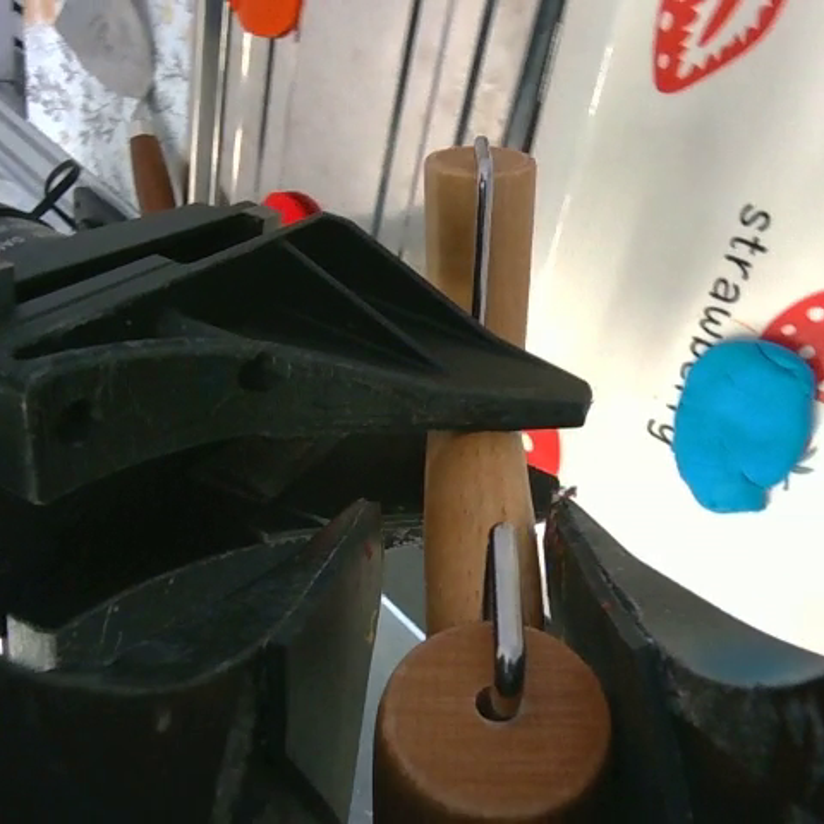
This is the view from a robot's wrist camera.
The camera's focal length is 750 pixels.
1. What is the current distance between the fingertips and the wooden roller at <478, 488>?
6 mm
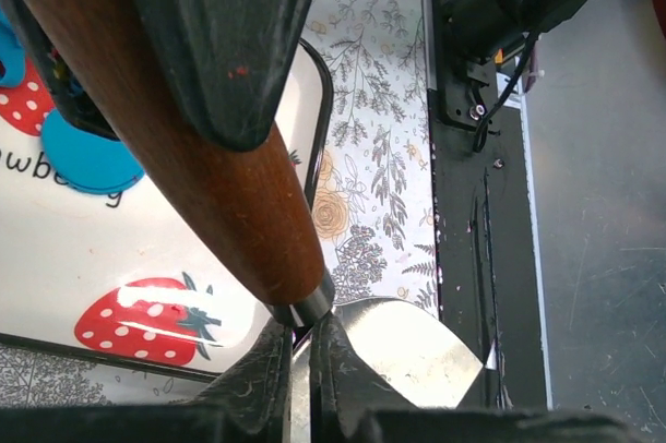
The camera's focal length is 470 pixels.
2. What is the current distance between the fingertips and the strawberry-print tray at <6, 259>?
211 mm
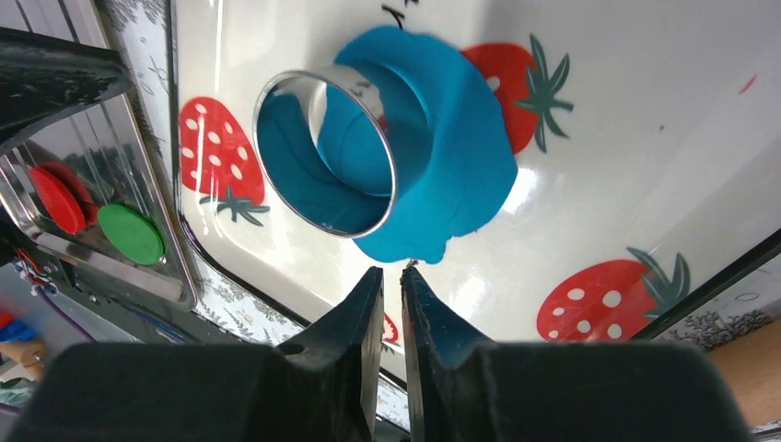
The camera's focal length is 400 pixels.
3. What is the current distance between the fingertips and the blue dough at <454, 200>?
60 mm
